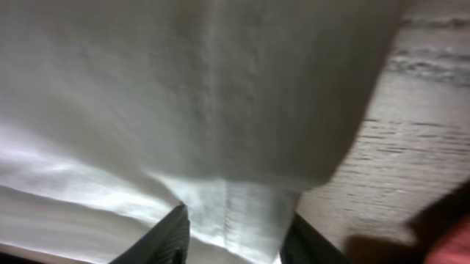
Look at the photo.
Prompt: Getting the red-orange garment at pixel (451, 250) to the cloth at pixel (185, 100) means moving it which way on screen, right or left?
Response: left

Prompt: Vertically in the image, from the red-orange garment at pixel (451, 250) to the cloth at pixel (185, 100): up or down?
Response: up

